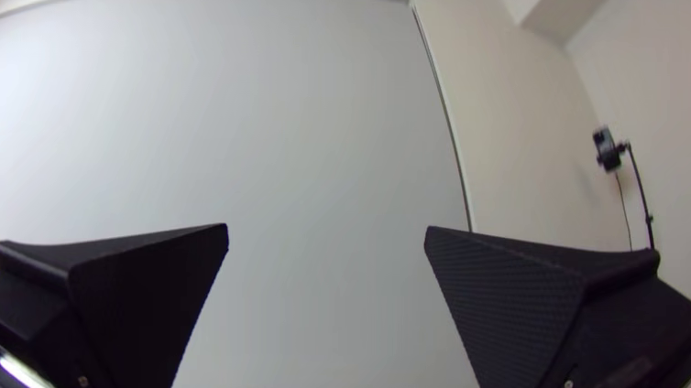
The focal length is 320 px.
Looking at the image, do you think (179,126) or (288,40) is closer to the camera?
(179,126)

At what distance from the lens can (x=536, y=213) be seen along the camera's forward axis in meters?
0.830

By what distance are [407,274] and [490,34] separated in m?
0.985

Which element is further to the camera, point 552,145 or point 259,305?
point 552,145

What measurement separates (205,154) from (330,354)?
0.498m

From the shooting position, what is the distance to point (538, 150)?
912mm

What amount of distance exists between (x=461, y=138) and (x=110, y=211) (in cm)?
89.2

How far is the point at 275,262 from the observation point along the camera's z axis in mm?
614

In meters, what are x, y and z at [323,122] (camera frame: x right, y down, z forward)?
(-0.050, -0.168, 0.724)

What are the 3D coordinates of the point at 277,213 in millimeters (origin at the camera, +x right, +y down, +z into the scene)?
(-140, 42, 640)

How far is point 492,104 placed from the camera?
2.969 ft

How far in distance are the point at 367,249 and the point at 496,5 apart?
4.178 feet

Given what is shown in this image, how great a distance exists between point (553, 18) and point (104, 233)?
6.152 feet

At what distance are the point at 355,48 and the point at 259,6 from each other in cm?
31.4

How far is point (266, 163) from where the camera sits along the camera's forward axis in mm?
661

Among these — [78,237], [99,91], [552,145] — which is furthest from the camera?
[552,145]

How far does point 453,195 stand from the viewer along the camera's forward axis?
2.503 ft

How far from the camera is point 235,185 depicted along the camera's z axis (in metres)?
0.630

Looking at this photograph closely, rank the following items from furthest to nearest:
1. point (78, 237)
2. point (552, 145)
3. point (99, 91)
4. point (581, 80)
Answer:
point (581, 80), point (552, 145), point (99, 91), point (78, 237)

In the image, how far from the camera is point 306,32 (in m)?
0.789

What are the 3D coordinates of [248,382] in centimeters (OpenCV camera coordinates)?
(-18.4, 38.8, 52.9)

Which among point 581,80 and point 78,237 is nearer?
point 78,237

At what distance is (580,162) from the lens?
38.42 inches
